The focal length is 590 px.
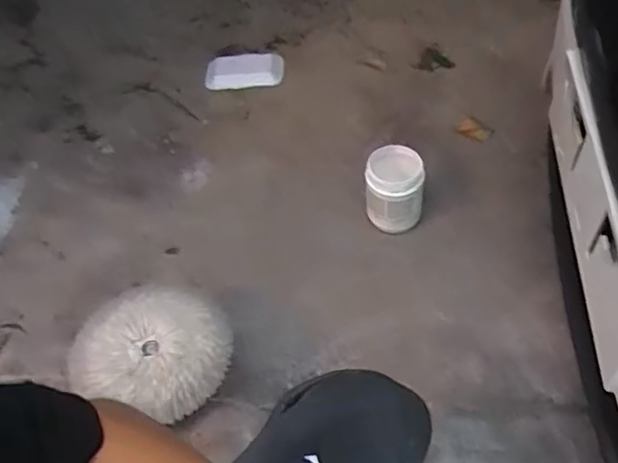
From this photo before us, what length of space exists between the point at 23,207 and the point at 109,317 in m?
0.40

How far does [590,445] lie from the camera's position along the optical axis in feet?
2.65

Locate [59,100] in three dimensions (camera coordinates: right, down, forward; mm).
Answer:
(-499, -263, 1214)

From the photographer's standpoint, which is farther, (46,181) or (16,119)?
(16,119)

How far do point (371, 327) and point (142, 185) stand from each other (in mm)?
513

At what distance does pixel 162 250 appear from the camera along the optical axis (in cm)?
106.4

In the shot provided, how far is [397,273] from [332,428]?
468 mm

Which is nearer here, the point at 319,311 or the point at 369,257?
the point at 319,311

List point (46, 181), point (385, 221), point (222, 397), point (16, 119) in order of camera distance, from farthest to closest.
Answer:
point (16, 119) > point (46, 181) > point (385, 221) > point (222, 397)

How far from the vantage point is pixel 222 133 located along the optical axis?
1.29 meters

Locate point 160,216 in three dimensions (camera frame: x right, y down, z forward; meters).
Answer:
(-0.270, -0.028, 1.091)

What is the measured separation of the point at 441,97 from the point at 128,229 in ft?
2.11

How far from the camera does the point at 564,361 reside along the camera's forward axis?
2.924 ft

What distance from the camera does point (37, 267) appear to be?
104.9cm

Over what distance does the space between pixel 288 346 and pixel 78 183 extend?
0.52m

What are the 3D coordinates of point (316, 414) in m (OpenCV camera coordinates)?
(0.008, 0.184, 0.593)

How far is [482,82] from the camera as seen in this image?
1205 millimetres

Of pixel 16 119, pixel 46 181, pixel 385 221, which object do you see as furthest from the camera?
pixel 16 119

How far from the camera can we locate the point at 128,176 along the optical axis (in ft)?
3.89

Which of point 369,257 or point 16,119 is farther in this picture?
point 16,119

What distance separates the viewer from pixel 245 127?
4.161 feet

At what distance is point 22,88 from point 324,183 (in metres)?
0.66

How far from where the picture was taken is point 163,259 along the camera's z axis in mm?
1037
